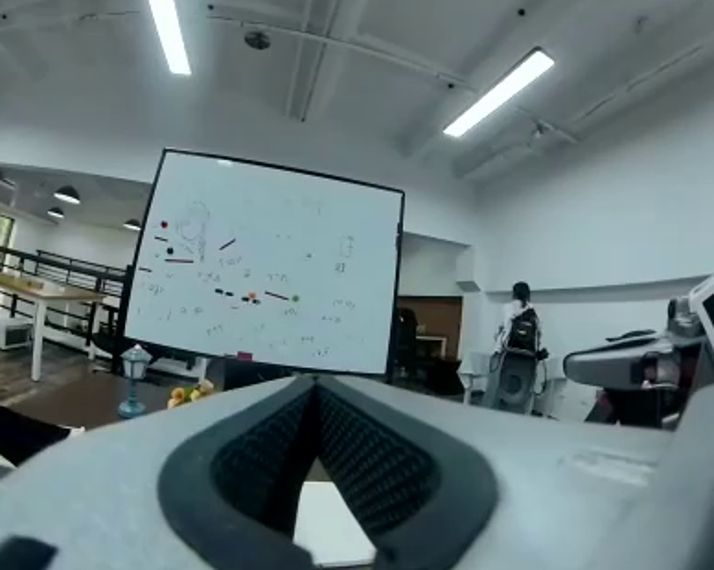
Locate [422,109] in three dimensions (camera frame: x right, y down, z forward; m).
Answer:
(0.841, -2.047, 2.912)

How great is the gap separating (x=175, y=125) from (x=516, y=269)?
458.3 cm

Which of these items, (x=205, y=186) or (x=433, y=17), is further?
(x=433, y=17)

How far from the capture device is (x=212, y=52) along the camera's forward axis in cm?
213.7

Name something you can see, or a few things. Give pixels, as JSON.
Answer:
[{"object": "notebook", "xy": [330, 523]}]

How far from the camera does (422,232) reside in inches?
143.34

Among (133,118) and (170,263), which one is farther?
(133,118)

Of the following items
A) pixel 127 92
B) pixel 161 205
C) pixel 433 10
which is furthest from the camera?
pixel 127 92

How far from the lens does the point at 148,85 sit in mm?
2354

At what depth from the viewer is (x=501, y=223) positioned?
3.63 meters

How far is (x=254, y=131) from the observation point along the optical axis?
2.90 m

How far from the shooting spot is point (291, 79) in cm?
243.4

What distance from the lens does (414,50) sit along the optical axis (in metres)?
2.09

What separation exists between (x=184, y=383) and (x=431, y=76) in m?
4.02

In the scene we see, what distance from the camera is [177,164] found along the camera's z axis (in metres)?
1.01

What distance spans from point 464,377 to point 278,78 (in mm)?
4023

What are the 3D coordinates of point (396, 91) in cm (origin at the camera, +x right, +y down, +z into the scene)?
(51.0, -212.8, 266.1)

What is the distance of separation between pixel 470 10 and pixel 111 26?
3.67m
